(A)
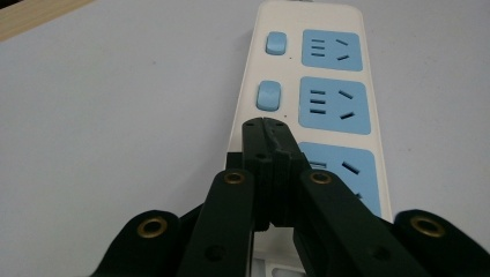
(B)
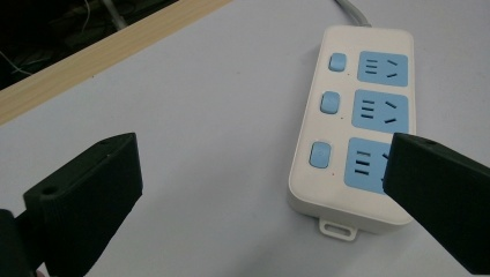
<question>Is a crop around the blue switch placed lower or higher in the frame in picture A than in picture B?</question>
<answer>Higher.</answer>
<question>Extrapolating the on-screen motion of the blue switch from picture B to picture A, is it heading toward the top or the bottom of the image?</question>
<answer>The top.</answer>
